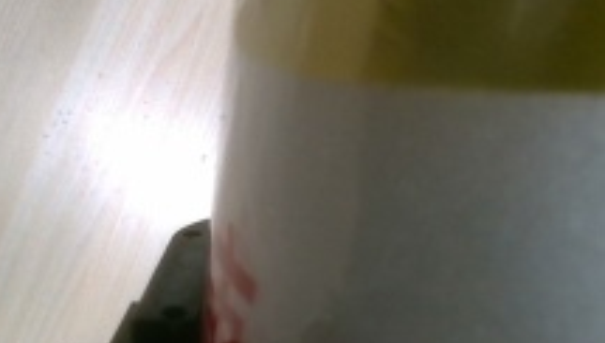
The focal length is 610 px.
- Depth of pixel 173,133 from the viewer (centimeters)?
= 31.9
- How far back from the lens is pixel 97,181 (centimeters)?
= 26.5
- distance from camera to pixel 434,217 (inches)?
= 2.2
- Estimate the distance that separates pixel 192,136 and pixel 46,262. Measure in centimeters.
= 11.7
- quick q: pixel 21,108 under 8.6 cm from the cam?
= no
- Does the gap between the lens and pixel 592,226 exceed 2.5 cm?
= yes
